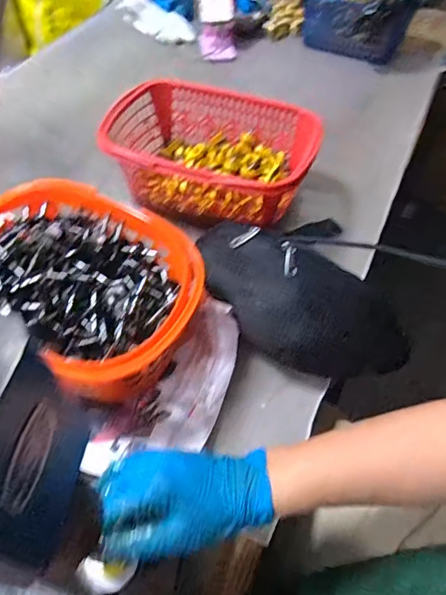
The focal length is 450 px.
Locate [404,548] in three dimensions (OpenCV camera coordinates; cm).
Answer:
(17.7, 24.5, 44.3)

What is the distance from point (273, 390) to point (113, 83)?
0.71 meters

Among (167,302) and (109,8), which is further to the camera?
(109,8)

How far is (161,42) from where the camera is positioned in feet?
3.15

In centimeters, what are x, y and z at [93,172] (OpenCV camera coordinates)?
(-22.5, -21.8, 79.0)

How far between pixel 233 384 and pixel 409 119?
69.5cm

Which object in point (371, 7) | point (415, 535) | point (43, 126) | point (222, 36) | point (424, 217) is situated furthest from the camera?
point (424, 217)

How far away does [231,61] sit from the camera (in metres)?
0.93

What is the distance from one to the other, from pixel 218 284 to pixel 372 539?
31.0cm

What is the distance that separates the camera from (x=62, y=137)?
2.614 ft

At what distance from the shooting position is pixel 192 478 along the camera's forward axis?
0.35 metres

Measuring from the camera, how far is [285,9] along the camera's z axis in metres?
1.03

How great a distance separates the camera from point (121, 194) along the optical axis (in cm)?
76.1

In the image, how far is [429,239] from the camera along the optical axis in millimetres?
1432

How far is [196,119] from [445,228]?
3.362 feet

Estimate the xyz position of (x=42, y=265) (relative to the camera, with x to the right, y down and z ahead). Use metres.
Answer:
(-0.187, -0.033, 0.470)

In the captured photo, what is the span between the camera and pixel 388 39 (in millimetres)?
896

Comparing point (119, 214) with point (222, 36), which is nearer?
point (119, 214)

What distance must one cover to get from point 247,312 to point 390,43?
718 millimetres

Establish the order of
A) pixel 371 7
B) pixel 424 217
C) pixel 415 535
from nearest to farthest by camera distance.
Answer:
pixel 415 535 → pixel 371 7 → pixel 424 217

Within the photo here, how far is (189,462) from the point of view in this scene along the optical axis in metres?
0.36

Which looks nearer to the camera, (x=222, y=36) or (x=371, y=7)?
(x=371, y=7)

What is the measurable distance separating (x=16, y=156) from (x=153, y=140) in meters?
0.21
